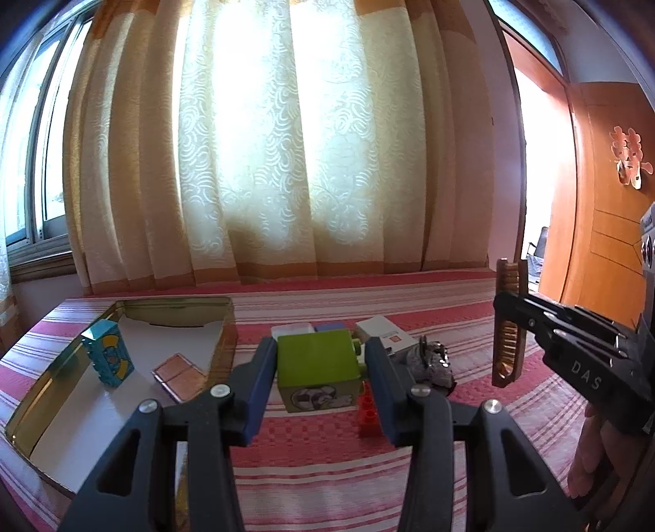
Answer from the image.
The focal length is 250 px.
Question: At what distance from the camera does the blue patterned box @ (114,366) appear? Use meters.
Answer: 0.185 metres.

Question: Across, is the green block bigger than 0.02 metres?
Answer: Yes.

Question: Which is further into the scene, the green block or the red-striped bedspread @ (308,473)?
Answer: The red-striped bedspread.

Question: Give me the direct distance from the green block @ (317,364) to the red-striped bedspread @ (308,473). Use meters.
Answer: 0.108 metres.

